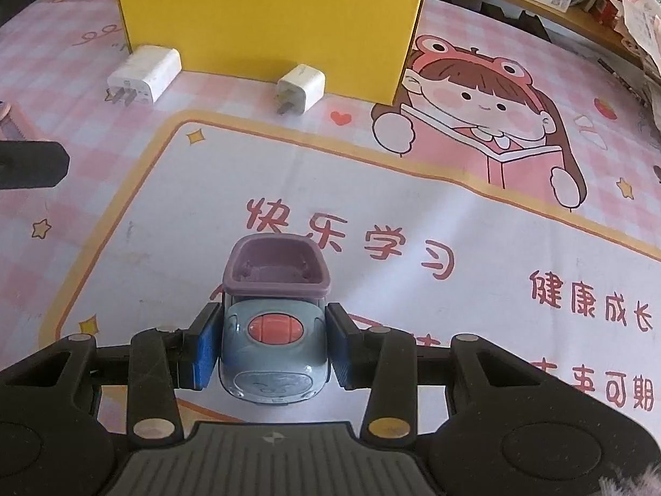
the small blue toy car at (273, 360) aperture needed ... 3.1 centimetres
